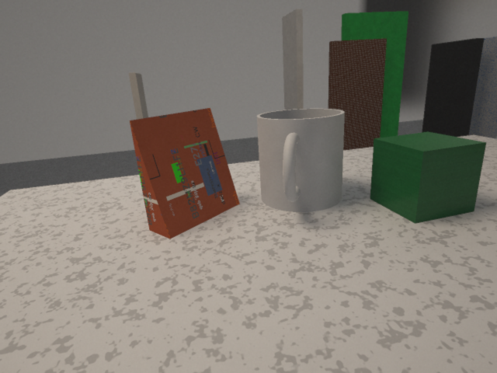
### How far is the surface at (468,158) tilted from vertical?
Around 0 deg

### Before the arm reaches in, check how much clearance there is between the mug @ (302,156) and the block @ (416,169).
Around 0.027 meters

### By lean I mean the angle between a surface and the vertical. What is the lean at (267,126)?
Around 0 deg

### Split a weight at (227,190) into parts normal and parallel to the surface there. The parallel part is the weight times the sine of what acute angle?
Around 73 deg

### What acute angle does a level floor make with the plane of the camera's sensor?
Around 71 deg

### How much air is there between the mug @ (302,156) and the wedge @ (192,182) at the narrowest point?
Around 0.024 meters

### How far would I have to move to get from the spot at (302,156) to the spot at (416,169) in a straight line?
Around 0.091 meters

